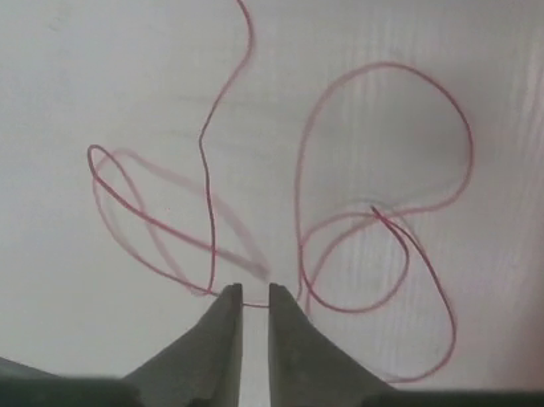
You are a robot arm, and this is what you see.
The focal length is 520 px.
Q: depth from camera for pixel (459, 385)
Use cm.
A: Approximately 25.3 cm
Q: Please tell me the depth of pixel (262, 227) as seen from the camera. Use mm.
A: Approximately 266 mm
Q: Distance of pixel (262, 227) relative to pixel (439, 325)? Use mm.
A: Approximately 100 mm
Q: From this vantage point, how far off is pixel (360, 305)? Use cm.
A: Approximately 25.9 cm
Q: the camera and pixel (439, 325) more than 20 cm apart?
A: Yes
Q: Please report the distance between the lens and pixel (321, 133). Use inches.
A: Approximately 9.5 in
